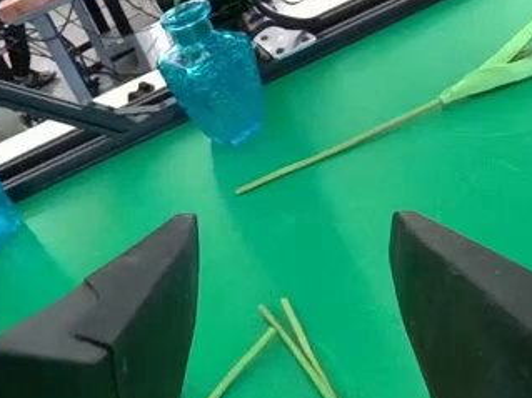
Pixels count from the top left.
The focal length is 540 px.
<question>Suppose a caption reads 'the vase located at 205,64 appears on the right side of the thin pale green stem located at 432,105'. Is the caption in error?</question>
<answer>Yes</answer>
<question>If the thin pale green stem located at 432,105 started tipping sideways toward the vase located at 205,64, which side of the thin pale green stem located at 432,105, right or left as the camera sees it, would need a brace?</question>
<answer>Left</answer>
